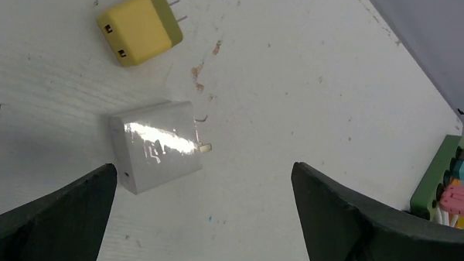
How far forward, along the gripper's axis, is the separate yellow plug at [140, 29] from the tips of the jaws? I need it in cm. No need to be exact. Tell me briefly.
About 10 cm.

So if I just push forward from here, do I pass within 3 cm of the separate yellow plug at [140, 29]?
no

